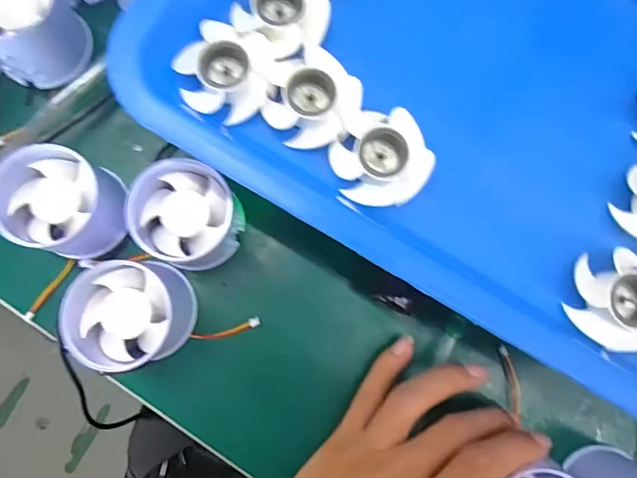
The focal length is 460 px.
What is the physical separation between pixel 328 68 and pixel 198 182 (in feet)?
0.298

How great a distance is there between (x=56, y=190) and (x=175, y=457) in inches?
10.91

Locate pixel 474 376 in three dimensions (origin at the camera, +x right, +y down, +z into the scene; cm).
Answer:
(8.1, 7.1, 25.0)

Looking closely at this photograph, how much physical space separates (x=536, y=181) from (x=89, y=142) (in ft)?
0.841

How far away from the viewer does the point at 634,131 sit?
0.229 m

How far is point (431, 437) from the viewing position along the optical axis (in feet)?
0.763

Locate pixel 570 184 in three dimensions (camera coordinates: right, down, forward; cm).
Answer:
(12.3, -2.8, 23.0)

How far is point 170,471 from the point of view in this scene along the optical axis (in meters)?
0.404

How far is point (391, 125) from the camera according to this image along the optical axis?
203mm

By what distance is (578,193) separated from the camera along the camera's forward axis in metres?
0.228

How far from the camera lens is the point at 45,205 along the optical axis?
0.235 metres

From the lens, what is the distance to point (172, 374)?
0.280 m

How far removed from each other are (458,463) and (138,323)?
16.7cm

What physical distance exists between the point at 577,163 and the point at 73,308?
0.256 meters

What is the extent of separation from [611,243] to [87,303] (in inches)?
10.06

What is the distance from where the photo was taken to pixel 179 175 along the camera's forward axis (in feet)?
0.791

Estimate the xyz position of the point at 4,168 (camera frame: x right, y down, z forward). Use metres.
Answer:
(-0.155, -0.035, 0.221)

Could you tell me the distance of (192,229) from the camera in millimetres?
238
